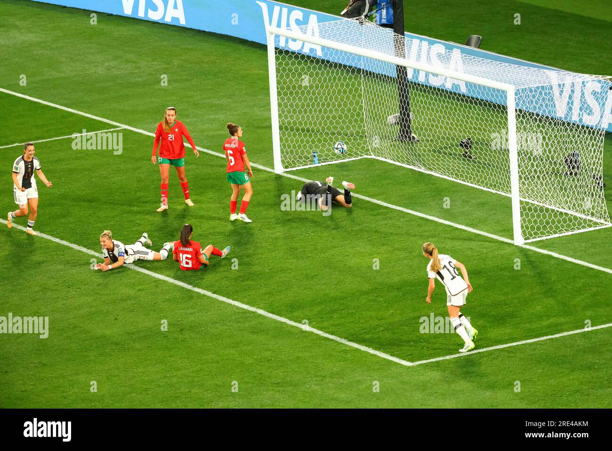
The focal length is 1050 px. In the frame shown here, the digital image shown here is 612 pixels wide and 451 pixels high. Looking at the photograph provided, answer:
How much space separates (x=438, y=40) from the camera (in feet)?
85.2

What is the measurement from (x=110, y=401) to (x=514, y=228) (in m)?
8.11

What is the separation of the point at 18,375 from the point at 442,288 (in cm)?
661

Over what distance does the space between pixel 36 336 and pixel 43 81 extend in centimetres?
1450

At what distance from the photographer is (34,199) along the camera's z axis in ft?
62.5

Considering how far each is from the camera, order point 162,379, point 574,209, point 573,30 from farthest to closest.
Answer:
point 573,30 > point 574,209 > point 162,379

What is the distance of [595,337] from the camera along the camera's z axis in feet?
48.8

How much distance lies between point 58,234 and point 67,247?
0.69 meters

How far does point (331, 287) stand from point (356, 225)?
2.80 meters

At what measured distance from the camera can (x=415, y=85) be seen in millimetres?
25734

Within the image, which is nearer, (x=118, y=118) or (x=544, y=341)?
(x=544, y=341)

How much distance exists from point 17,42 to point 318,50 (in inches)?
383

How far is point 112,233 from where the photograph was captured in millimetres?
19078

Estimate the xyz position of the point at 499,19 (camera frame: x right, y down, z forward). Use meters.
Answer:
(5.77, -6.15, 31.41)

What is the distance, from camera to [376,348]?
48.6 ft

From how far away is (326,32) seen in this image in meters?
23.4

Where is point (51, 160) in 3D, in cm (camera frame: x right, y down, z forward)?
(-557, -142, 2305)

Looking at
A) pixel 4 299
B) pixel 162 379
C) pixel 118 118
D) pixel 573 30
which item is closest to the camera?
pixel 162 379

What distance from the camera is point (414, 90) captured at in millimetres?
25469

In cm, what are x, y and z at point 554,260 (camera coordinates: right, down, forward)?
(416, 59, 1761)

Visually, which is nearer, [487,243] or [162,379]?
[162,379]

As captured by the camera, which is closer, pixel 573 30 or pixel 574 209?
pixel 574 209

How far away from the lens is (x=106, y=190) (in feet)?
69.9
